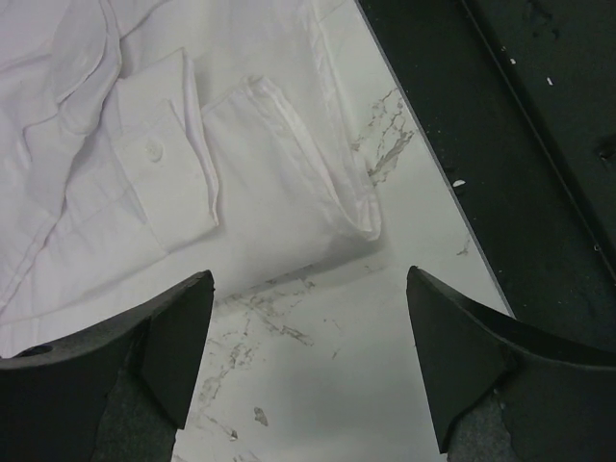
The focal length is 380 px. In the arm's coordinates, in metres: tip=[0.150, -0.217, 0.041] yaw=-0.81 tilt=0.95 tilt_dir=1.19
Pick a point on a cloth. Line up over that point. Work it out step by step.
Cloth: at (127, 206)
Where the gripper would land: (347, 268)
Offset right in the picture ≈ -0.156 m
Offset up in the picture ≈ 0.032 m
Picture right, in the arm's axes = (cos(yaw), sin(yaw)) = (cos(-0.81), sin(-0.81)) = (0.689, -0.724)
Picture up, in the arm's axes = (-sin(yaw), cos(yaw)) = (0.724, 0.689)
Move = offset right × picture right + offset up × picture up = -0.156 × (0.689, -0.724) + 0.032 × (0.724, 0.689) = (-0.084, 0.135) m
Target = tip + move = (0.150, -0.217) + (-0.084, 0.135) = (0.066, -0.082) m
Length of the move = √((-0.084)² + 0.135²) = 0.159 m
Lined up to begin with (within 0.02 m)? 0.159 ≥ 0.02, so no
